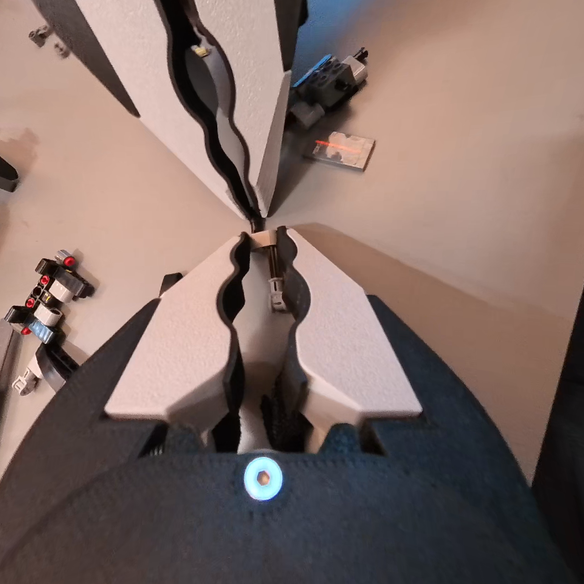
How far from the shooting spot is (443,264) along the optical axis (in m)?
0.135

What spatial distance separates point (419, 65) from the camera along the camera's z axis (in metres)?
0.147

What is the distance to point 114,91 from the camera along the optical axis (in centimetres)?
10.1

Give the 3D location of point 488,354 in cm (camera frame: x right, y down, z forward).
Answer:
(7.4, 2.2, 12.8)

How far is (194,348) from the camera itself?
7.6cm

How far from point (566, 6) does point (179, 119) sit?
0.581 ft

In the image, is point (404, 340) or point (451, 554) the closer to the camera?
point (451, 554)

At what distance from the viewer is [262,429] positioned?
0.466ft

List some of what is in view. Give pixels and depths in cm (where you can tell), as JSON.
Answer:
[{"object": "grey connector", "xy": [275, 297]}, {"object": "beige table", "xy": [452, 179], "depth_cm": 13.8}, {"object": "small tan bush", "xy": [264, 239], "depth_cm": 14.4}, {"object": "thin black axle", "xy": [273, 262]}, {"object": "dark block assembly", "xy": [328, 85], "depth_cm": 13.5}]

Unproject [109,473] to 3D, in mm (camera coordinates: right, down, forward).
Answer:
(-30, 29, 50)

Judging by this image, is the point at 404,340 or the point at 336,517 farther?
the point at 404,340

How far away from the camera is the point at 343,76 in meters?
0.134

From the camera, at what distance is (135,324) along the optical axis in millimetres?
81

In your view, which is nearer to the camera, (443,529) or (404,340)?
(443,529)

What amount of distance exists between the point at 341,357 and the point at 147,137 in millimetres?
183

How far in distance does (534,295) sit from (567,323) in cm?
1.4

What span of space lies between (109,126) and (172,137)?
11.4 centimetres

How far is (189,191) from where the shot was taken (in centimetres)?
16.5
